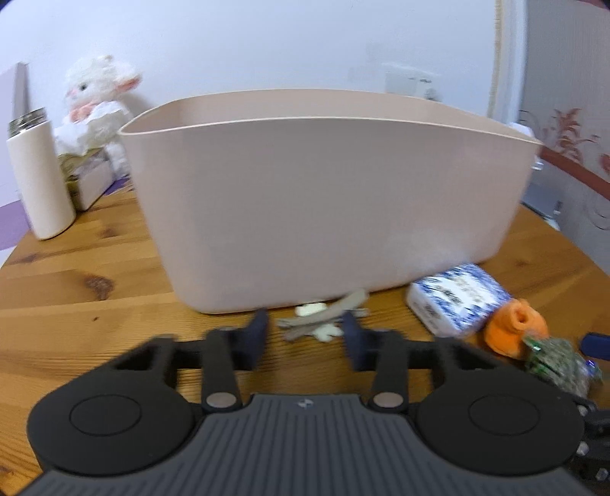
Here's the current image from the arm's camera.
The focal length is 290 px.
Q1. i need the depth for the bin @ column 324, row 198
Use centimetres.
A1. It's roughly 13.0 centimetres from the lens.

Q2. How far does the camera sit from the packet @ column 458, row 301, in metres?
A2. Approximately 0.157 metres.

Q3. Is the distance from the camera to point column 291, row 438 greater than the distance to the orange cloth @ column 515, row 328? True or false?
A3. False

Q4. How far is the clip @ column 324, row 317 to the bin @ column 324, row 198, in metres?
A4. About 0.073 metres, straight-line.

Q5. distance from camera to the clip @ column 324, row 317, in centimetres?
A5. Around 16.6 centimetres.

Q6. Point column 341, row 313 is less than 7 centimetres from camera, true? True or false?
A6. False

